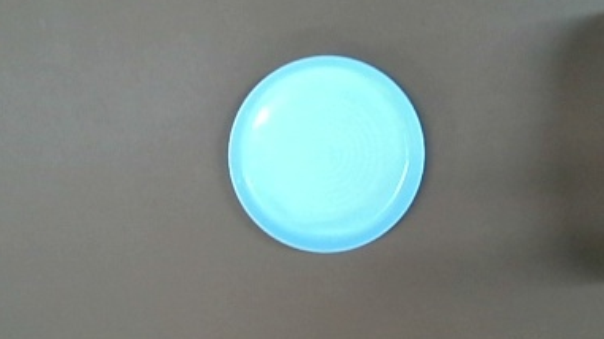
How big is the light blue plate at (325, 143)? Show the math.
True span ≈ 18.6 cm
Edges: (257, 224), (395, 86)
Span in the image = sqrt((395 - 257)^2 + (224 - 86)^2) = 195 px
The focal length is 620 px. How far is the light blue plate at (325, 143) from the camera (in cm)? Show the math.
Depth = focal length * true span / span in the image = 620 * 18.6 / 195 = 59.1 cm
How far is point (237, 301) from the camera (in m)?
0.629
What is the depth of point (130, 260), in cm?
63.0
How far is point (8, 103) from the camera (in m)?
0.616
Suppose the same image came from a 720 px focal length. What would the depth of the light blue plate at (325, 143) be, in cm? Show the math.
Depth = focal length * true span / span in the image = 720 * 18.6 / 195 = 68.7 cm
